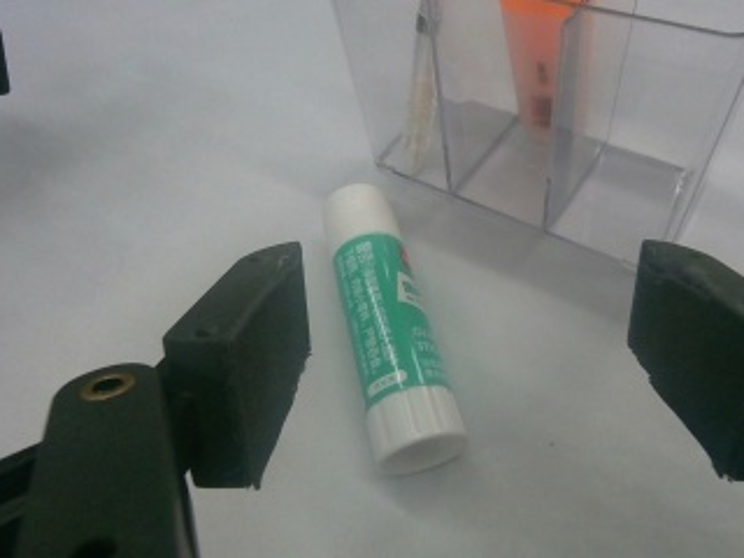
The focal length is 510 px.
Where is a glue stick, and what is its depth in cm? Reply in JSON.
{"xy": [415, 428], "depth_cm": 12.6}
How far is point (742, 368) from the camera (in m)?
0.073
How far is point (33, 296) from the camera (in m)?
0.197
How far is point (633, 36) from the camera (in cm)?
11.6
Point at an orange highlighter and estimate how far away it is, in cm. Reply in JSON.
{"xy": [535, 94], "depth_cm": 14.5}
